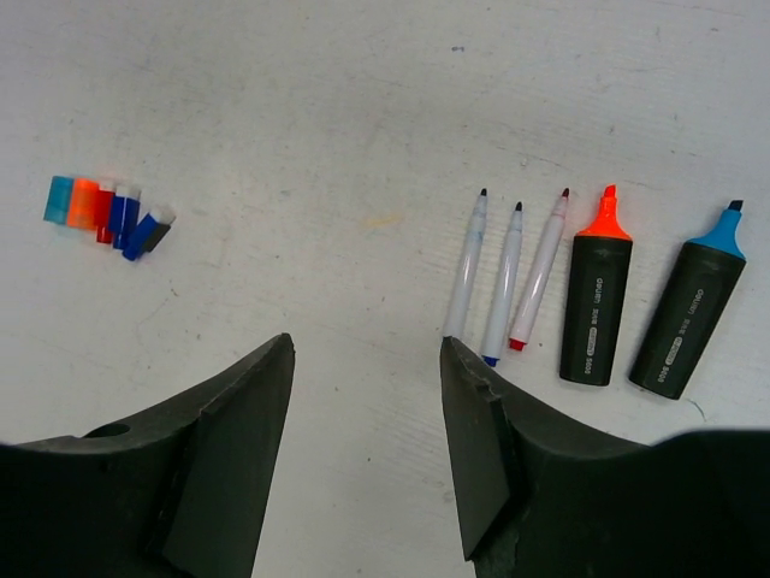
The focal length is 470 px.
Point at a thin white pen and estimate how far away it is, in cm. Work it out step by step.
Pixel: (555, 225)
Edges: (515, 349), (567, 189)
Size in pixels = sqrt((567 - 515)^2 + (349 - 189)^2) = 168 px
Actual size: about 8.7 cm
Depth = focal length * actual size / size in pixels = 470 * 8.7 / 168 = 24.3 cm
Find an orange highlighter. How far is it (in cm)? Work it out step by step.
Pixel: (603, 246)
Edges: (583, 383), (611, 184)
Size in pixels = sqrt((611 - 583)^2 + (383 - 184)^2) = 201 px
Actual size: about 10.0 cm
Depth = focal length * actual size / size in pixels = 470 * 10.0 / 201 = 23.4 cm
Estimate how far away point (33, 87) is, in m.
0.33
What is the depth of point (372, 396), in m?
0.27
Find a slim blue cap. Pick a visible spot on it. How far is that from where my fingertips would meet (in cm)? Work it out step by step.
Where the fingertips would meet: pixel (365, 348), depth: about 14.9 cm
Slim blue cap: pixel (60, 193), depth: about 30.7 cm
Ahead = object depth - fingertip depth = 30.7 - 14.9 = 15.8 cm
Right of the fingertips: about -20.8 cm
Down from the fingertips: about -8.4 cm
Distance = sqrt(ahead^2 + right^2 + down^2) = sqrt(15.8^2 + (-20.8)^2 + (-8.4)^2) = 27.4 cm
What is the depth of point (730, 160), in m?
0.23
